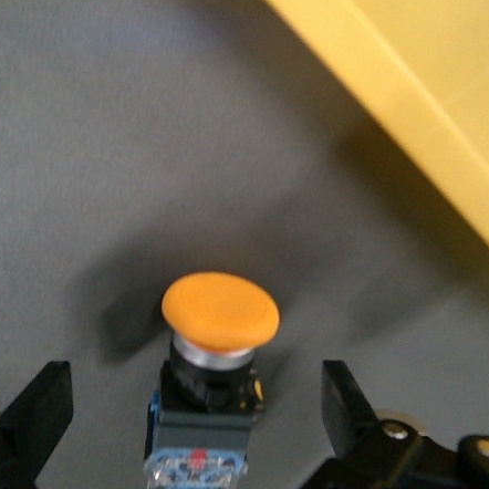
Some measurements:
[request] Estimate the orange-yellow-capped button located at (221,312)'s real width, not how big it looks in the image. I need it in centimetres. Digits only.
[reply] 3.7
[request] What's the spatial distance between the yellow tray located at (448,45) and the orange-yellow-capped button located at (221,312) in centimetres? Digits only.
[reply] 11.4
